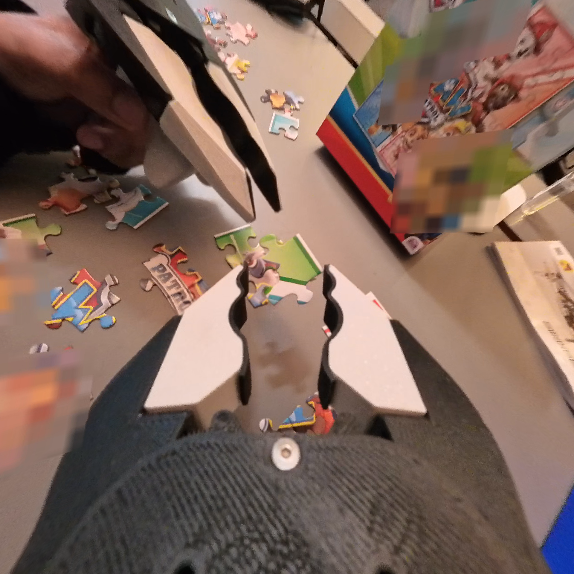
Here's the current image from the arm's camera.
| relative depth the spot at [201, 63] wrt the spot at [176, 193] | -0.073 m |
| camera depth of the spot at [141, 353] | 0.077 m |
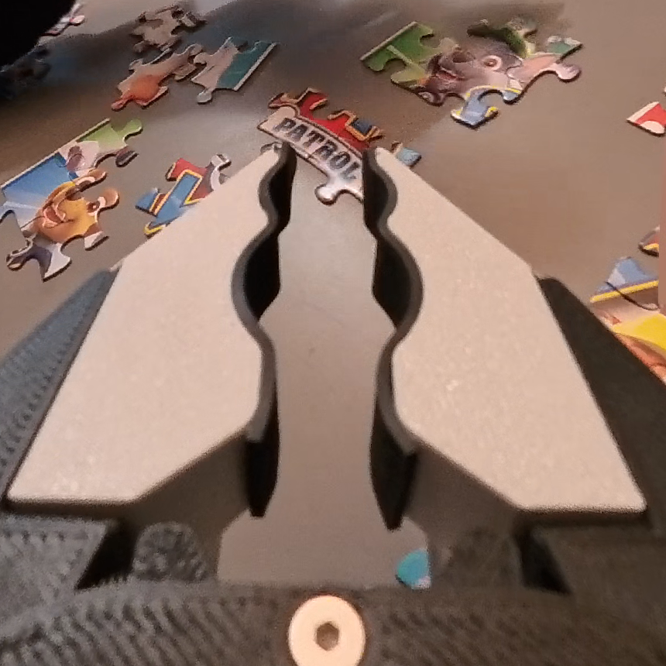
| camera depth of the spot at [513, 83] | 0.256 m |
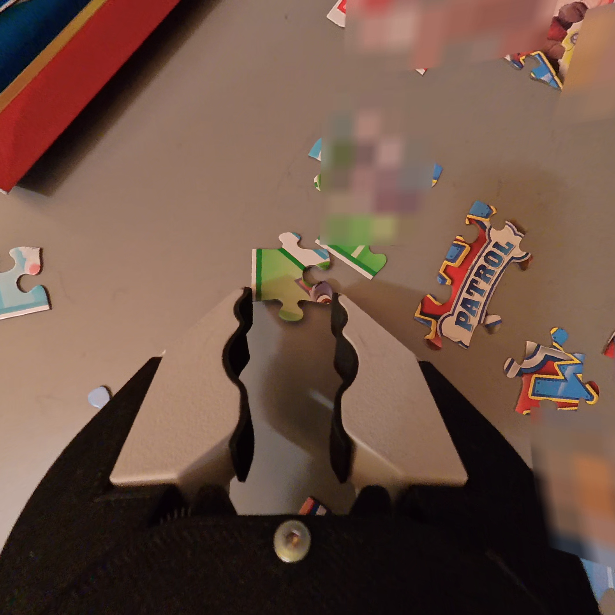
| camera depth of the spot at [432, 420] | 0.075 m |
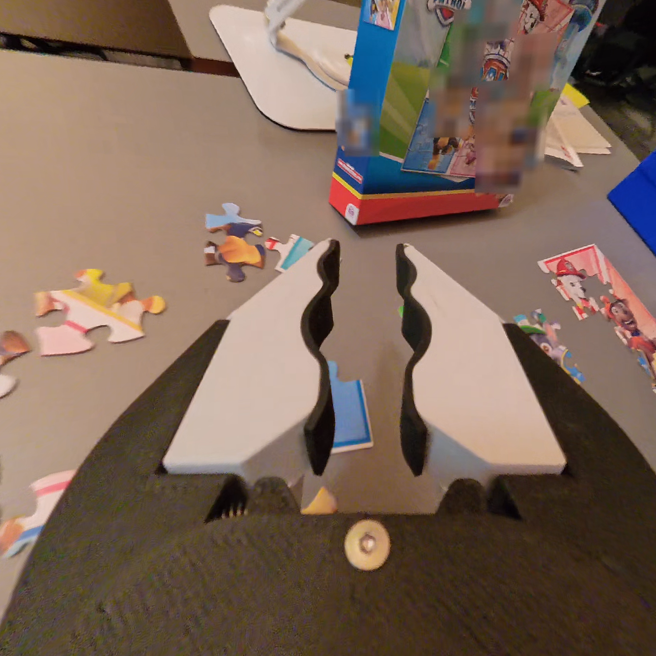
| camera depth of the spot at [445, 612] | 0.047 m |
